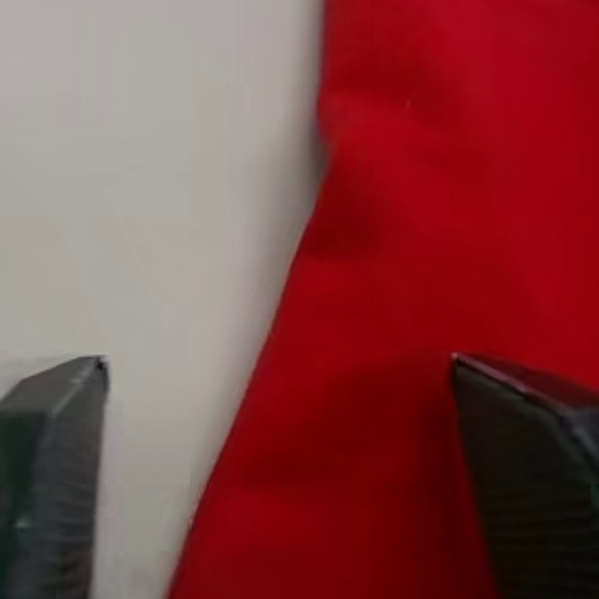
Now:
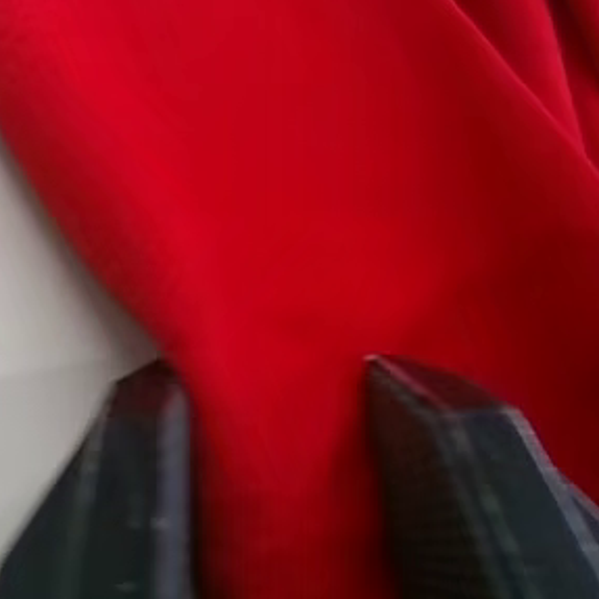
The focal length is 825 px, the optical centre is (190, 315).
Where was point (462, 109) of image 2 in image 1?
out of view
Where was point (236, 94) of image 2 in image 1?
out of view
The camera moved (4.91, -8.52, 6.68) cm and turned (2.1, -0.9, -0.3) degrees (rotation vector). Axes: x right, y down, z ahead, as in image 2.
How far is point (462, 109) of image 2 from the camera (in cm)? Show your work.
Match in image 1: out of view, so can't triangulate
Depth by eye ≈ 12.0 cm
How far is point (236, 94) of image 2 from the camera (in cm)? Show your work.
Match in image 1: out of view, so can't triangulate
Depth by eye ≈ 11.7 cm
